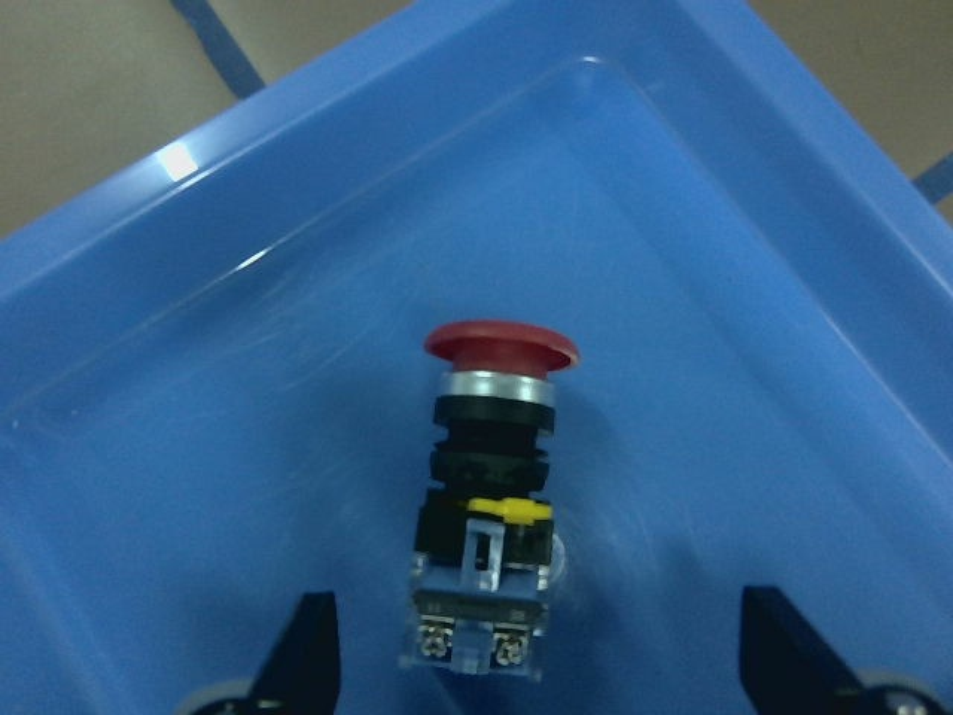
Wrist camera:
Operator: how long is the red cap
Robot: That's around 36mm.
